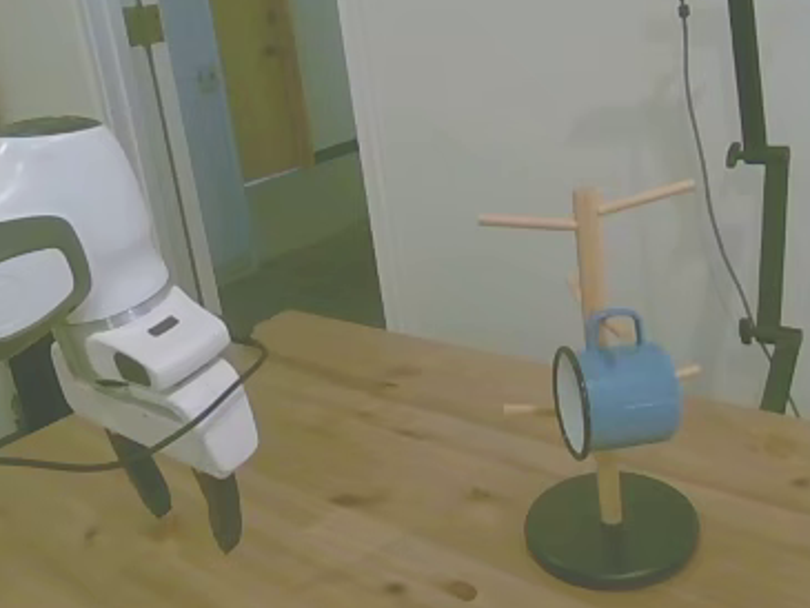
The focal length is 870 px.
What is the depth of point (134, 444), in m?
0.70
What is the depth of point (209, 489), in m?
0.64
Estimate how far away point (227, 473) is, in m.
0.66
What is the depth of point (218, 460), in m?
0.60
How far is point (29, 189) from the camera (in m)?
0.54
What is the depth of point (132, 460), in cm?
70.6
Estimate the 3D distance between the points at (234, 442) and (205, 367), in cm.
5.6
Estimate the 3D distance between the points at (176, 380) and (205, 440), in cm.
4.7
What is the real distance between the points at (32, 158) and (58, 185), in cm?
2.2
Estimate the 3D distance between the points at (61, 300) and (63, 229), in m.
0.04
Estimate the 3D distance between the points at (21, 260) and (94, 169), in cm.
7.8
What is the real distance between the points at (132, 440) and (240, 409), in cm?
15.1
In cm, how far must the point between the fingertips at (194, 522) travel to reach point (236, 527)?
5.1
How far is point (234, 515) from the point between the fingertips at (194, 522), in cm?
5.7
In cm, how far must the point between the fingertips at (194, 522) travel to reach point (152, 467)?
5.7
